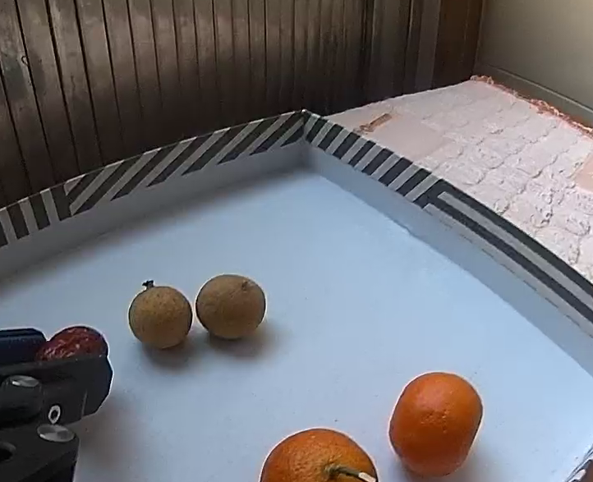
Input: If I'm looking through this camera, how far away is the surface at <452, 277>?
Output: About 0.231 m.
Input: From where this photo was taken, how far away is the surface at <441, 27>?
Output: About 0.667 m.
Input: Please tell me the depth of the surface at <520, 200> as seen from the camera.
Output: About 0.318 m.
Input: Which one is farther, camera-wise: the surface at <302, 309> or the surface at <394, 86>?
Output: The surface at <394, 86>.
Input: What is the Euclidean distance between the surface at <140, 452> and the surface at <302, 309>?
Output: About 0.089 m.
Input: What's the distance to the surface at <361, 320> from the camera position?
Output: About 0.202 m.
